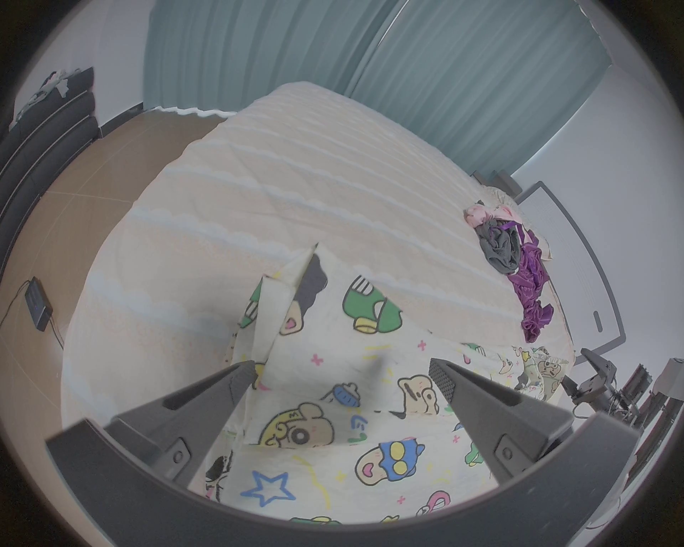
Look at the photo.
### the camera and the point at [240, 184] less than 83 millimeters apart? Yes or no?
no

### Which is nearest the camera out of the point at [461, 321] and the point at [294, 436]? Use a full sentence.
Looking at the point at [461, 321] and the point at [294, 436], what sits nearer the lens is the point at [294, 436].

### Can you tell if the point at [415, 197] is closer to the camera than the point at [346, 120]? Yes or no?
yes

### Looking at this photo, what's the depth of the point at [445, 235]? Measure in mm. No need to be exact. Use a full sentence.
The estimated depth of the point at [445, 235] from the camera is 312 millimeters.

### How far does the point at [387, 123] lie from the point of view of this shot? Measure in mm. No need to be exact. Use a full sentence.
The point at [387, 123] is at a depth of 688 millimeters.

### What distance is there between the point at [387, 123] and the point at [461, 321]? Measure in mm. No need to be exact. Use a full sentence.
The segment joining the point at [387, 123] and the point at [461, 321] has a length of 888 millimeters.

